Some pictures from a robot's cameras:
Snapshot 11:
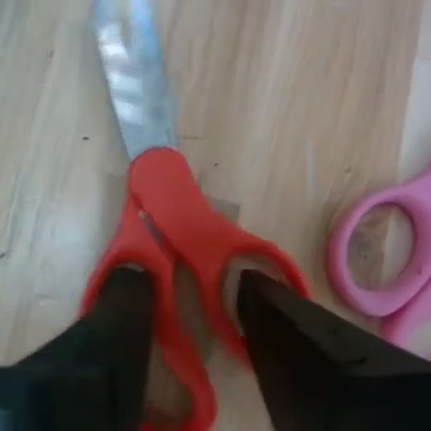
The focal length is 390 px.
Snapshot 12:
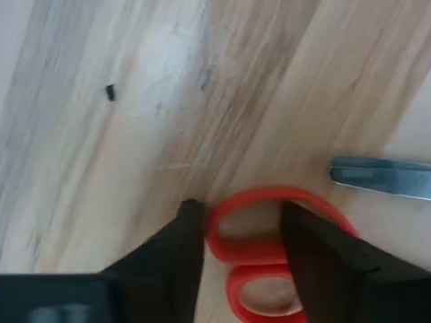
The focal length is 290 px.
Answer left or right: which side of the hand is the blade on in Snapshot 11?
left
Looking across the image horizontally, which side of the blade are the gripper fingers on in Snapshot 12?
left
